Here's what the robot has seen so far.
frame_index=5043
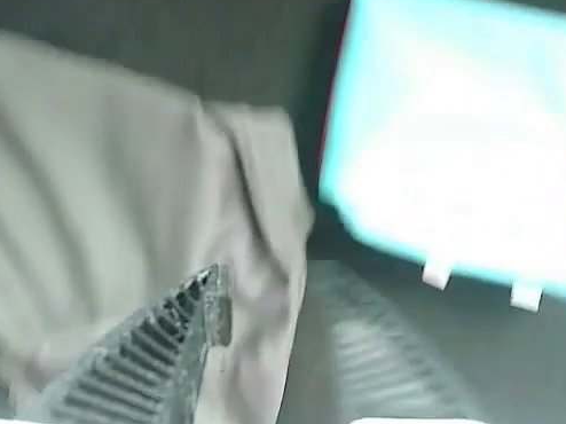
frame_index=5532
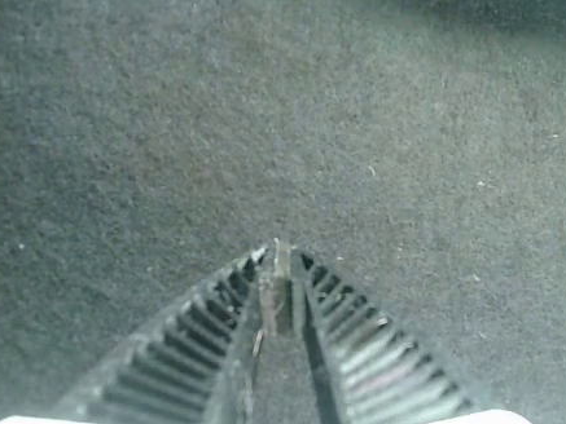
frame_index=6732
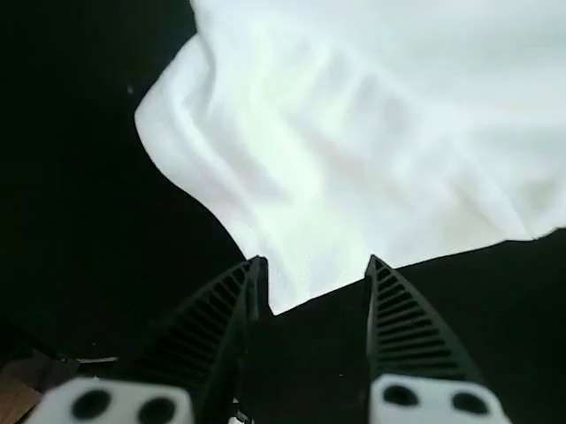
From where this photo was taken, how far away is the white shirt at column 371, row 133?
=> 0.151 m
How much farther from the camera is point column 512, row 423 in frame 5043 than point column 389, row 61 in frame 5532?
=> 0.137 m
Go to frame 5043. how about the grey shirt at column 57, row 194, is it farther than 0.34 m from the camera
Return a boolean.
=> false
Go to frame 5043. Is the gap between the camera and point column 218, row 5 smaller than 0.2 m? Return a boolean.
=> false
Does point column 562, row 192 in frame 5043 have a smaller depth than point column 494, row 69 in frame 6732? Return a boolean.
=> false
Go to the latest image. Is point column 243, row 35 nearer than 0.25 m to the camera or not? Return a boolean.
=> true
